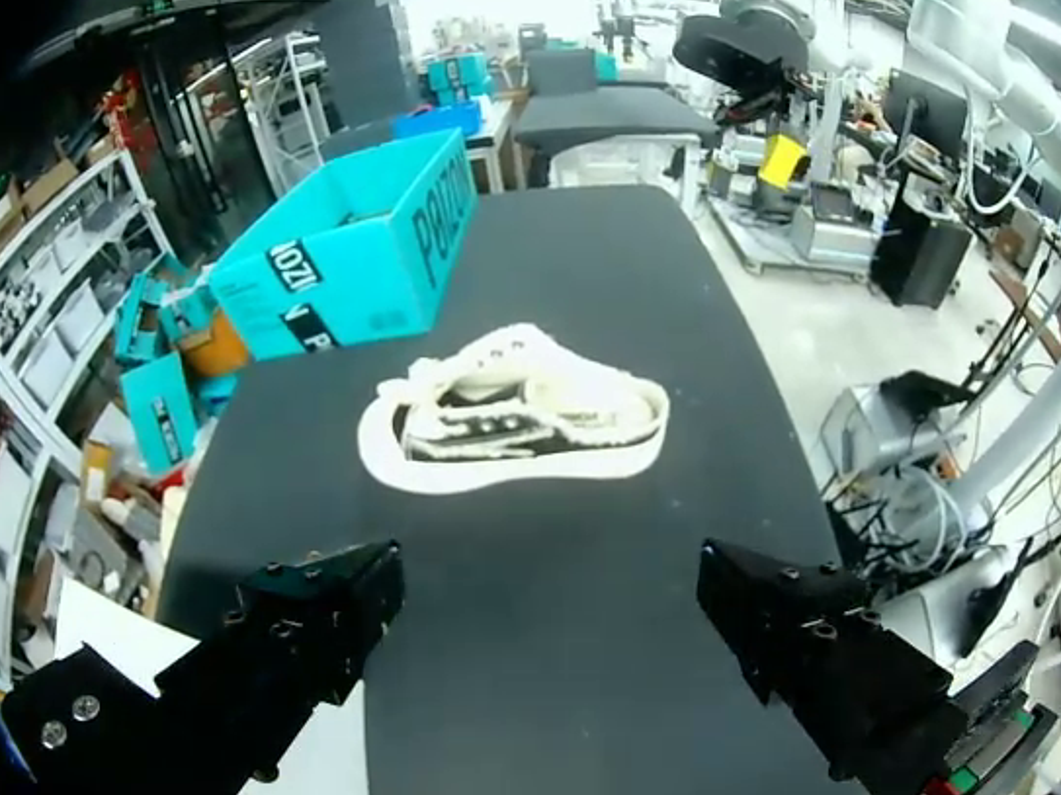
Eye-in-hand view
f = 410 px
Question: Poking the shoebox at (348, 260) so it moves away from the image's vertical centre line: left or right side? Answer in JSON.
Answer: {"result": "right"}

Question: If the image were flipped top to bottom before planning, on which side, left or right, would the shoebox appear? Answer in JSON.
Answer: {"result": "left"}

